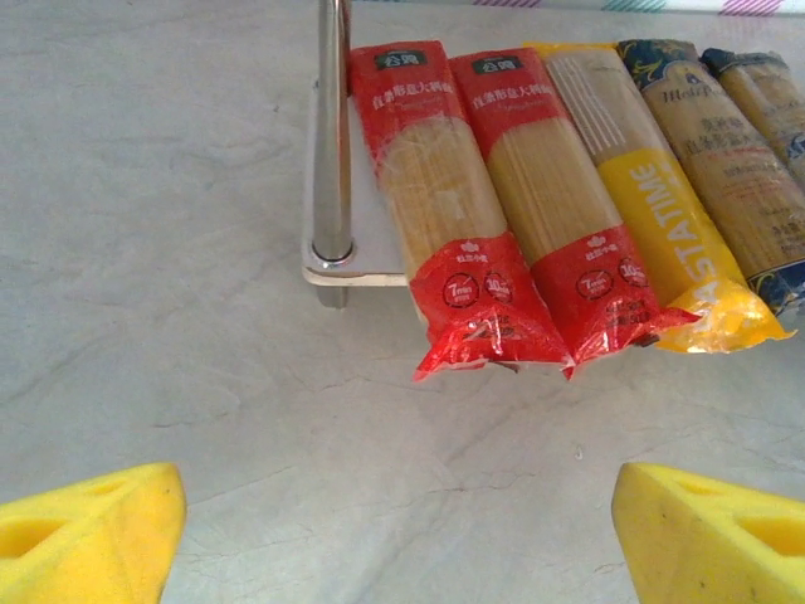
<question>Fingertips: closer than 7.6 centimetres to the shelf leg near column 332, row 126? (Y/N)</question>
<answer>N</answer>
